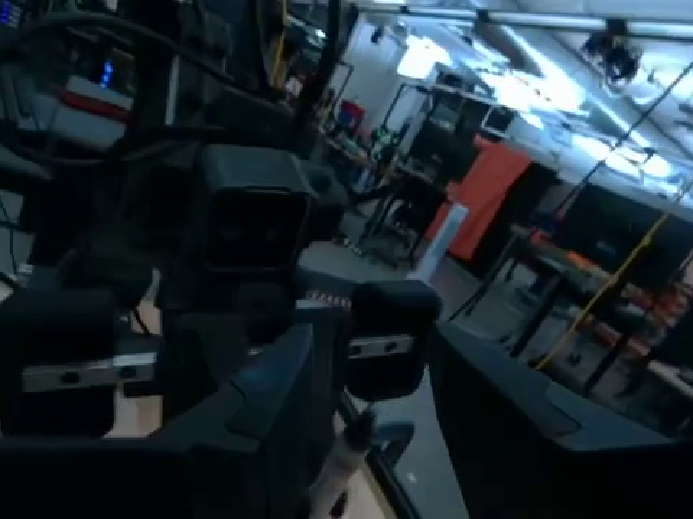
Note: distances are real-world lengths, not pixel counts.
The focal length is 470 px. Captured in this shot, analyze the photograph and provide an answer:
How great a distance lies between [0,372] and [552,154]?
5.390 metres

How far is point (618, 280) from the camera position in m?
2.529

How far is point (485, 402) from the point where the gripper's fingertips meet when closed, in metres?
0.037

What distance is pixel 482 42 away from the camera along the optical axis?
488.8 centimetres

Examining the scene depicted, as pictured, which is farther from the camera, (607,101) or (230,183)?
(607,101)

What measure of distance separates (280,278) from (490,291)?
14.845 feet

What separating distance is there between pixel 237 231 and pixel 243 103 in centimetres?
9.3

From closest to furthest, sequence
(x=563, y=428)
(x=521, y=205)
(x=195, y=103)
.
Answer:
(x=563, y=428) → (x=195, y=103) → (x=521, y=205)

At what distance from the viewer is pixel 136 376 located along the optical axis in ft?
0.598

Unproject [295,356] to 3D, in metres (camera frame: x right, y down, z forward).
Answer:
(-0.009, 0.018, 0.085)

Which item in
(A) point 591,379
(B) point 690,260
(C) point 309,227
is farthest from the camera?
(A) point 591,379

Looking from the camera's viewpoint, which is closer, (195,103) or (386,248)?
(195,103)

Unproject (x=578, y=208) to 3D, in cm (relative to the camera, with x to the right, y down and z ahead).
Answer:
(136.5, -30.3, 283.1)

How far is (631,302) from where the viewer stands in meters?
2.570

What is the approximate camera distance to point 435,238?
430.1cm

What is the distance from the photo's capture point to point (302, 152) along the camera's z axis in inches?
10.43

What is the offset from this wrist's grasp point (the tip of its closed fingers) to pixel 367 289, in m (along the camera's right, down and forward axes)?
(0.005, -0.004, 0.122)

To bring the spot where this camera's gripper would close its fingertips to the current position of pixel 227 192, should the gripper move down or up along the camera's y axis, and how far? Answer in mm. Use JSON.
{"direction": "up", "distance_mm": 45}

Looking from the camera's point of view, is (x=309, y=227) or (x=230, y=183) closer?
(x=230, y=183)

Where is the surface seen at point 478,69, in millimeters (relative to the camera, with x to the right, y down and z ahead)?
(1391, -2008, 5027)

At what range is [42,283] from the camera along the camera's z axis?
57.6cm

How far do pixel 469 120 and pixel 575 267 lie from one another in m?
2.645

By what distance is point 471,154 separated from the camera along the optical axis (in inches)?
172.37

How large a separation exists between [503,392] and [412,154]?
4.601 metres

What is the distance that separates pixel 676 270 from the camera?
235.6 centimetres

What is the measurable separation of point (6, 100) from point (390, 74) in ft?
14.954

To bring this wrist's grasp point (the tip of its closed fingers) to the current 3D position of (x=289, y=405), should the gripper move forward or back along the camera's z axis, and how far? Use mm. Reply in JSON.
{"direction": "back", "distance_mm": 35}
